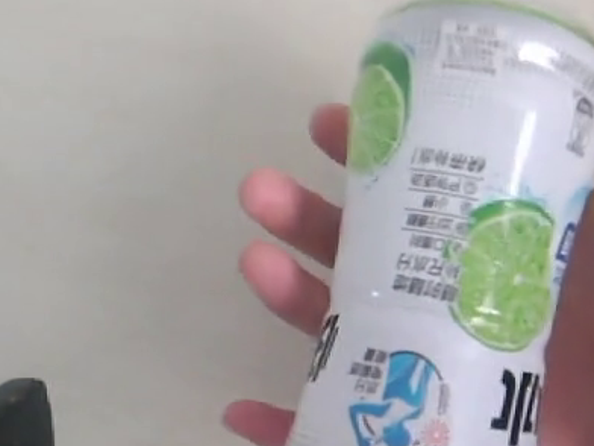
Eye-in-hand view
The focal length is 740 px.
[request] In terms of distance to the camera, which is greater: point (x=435, y=340) or point (x=590, y=229)?
[reply] That's point (x=590, y=229).
[request] How much more remote from the camera is point (x=47, y=88) than point (x=511, y=313)? Report lengths in millimeters.
[reply] About 198 millimeters further away.
[request] Which is nearer to the camera, would you say: point (x=181, y=445) or point (x=426, y=20)?
[reply] Point (x=426, y=20) is closer.
[request] I'm wondering how far point (x=288, y=72) is from point (x=435, y=340). Report lengths in millimeters.
[reply] Roughly 198 millimeters.
